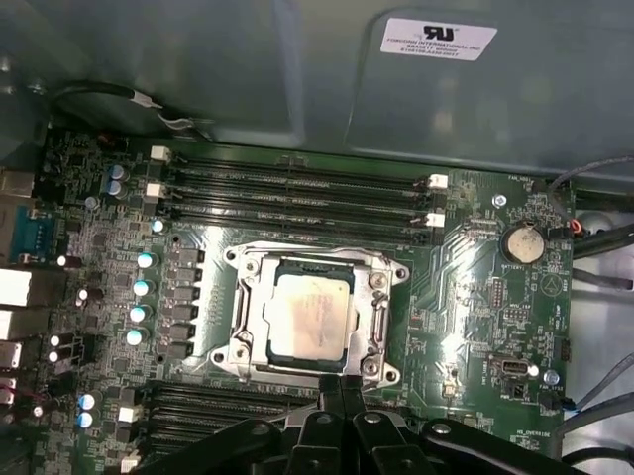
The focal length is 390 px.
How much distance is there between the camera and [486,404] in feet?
0.69

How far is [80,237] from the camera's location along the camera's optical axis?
0.22 m

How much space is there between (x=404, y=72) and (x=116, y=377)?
207mm

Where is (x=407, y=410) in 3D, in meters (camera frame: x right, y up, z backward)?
(0.050, -0.091, -0.211)

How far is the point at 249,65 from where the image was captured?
145 mm

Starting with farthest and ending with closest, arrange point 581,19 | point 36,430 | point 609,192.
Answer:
point 609,192
point 36,430
point 581,19

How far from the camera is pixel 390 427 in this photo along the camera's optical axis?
110 mm

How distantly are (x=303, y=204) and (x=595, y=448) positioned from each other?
0.693 ft

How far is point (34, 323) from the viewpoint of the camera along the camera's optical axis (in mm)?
202

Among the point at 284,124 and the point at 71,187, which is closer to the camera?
the point at 284,124

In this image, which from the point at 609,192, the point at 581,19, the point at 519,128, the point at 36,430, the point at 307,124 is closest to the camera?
the point at 581,19

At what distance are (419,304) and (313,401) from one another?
0.255ft

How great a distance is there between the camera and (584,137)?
0.547 ft

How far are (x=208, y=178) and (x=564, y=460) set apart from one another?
250 millimetres

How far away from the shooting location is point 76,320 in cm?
21.5

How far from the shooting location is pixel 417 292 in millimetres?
216

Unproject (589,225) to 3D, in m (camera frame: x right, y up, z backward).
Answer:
(0.165, 0.010, -0.233)

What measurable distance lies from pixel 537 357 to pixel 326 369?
0.12 m

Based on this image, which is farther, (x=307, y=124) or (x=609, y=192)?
(x=609, y=192)

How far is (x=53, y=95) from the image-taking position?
167 millimetres

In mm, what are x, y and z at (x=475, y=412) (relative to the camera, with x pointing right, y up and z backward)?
(88, -92, -212)

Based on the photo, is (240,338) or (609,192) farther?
(609,192)

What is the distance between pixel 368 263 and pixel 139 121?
14.3 cm
